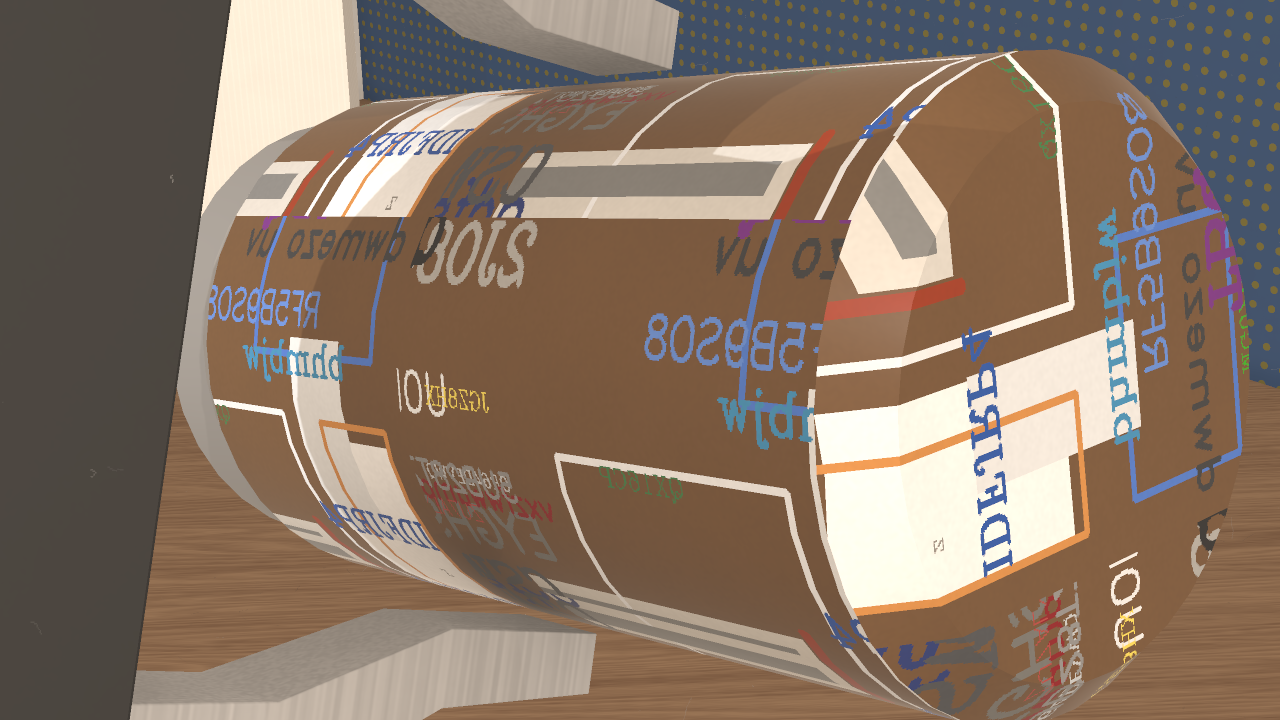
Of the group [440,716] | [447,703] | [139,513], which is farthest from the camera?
[440,716]

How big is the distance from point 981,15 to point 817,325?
261.7cm

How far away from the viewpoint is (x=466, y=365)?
9.30 inches

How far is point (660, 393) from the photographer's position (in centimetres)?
20.9

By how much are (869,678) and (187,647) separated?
1.848 metres

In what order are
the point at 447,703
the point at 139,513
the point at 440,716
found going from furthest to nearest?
the point at 440,716
the point at 447,703
the point at 139,513

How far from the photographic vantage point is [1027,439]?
20.5 centimetres

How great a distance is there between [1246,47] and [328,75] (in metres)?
1.354

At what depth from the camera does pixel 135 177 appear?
0.189 m

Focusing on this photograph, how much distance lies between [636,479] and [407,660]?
43mm

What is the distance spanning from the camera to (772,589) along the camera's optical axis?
0.206m

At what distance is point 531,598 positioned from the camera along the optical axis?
0.257 metres

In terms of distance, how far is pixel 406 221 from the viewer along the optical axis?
25.4cm

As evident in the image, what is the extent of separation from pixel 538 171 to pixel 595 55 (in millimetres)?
26

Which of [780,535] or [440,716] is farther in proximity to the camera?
[440,716]

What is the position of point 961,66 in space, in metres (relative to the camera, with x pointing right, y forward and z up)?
(0.035, 0.207, 0.032)

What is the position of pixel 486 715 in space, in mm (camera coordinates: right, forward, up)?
(-151, 1846, -349)

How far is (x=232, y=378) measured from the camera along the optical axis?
0.926 feet

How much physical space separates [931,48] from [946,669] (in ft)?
8.780

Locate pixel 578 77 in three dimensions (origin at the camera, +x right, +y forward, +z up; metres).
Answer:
(-0.112, 3.410, 0.513)

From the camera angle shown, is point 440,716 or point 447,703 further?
point 440,716

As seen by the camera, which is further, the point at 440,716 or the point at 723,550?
the point at 440,716

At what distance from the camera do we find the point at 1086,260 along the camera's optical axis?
0.210 metres
